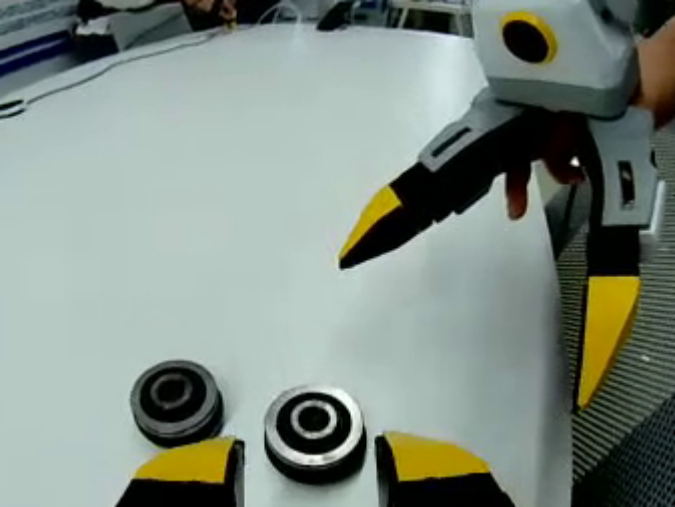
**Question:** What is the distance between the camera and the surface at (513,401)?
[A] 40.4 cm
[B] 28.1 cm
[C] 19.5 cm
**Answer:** C

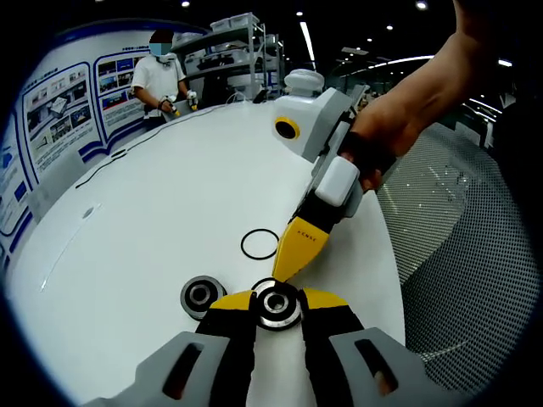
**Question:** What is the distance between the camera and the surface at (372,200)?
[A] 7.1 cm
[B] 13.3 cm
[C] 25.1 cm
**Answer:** C

